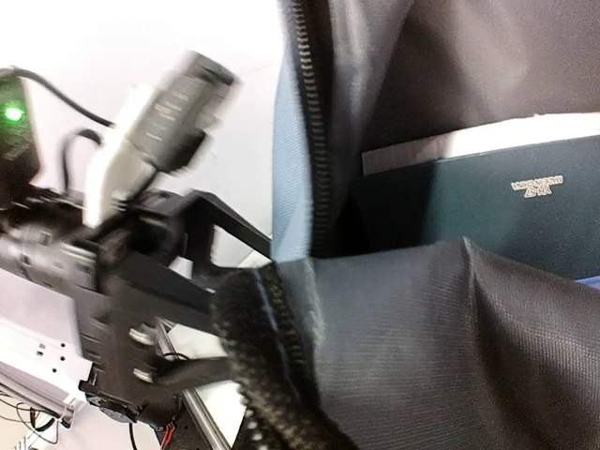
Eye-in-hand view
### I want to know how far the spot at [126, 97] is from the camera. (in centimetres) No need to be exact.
41

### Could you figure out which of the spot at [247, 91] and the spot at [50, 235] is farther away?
spot at [247, 91]

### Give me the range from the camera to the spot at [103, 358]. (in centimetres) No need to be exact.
11

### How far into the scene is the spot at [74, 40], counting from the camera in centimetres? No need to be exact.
33

